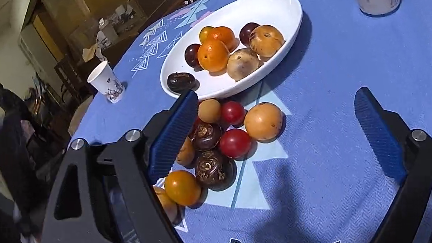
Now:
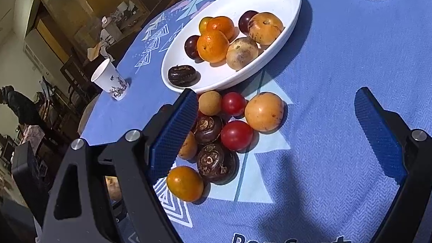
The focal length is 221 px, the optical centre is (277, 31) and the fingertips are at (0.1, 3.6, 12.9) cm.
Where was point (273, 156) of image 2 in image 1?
[271, 164]
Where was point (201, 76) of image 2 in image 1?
[200, 84]
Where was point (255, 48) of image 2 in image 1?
[255, 60]
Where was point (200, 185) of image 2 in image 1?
[197, 190]
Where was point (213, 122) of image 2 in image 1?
[212, 129]
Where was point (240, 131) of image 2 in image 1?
[239, 139]
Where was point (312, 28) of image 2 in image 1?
[311, 42]
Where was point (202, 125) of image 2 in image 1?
[200, 132]
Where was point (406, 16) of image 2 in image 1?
[403, 33]
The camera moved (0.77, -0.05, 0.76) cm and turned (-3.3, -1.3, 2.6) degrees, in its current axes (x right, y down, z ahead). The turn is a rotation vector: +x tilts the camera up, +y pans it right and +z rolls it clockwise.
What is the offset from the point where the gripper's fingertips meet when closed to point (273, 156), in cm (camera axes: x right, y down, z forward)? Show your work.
Same point in image 1: (271, 164)
Lens distortion: too large to triangulate
Estimated depth ≈ 17.7 cm
Right of the camera ≈ -0.4 cm
Down from the camera ≈ 11.4 cm
Offset = (right, down, depth) - fingertips = (-0.4, 11.4, 17.7) - (0.1, 3.6, 12.9) = (-0.5, 7.8, 4.8) cm
Between the fingers? no
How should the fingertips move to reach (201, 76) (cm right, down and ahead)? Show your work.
Same point in image 1: (200, 84)
Lens distortion: small
Corrected for the turn = (200, 84) rotated by (3.3, 1.3, -2.6) degrees = (209, 74)
Parallax in x = 209 - 201 = 8 px, too small to triangulate
Estimated depth ≈ 30.8 cm
Right of the camera ≈ -11.2 cm
Down from the camera ≈ 6.6 cm
Offset = (right, down, depth) - fingertips = (-11.2, 6.6, 30.8) - (0.1, 3.6, 12.9) = (-11.3, 3.0, 17.9) cm
Between the fingers? no
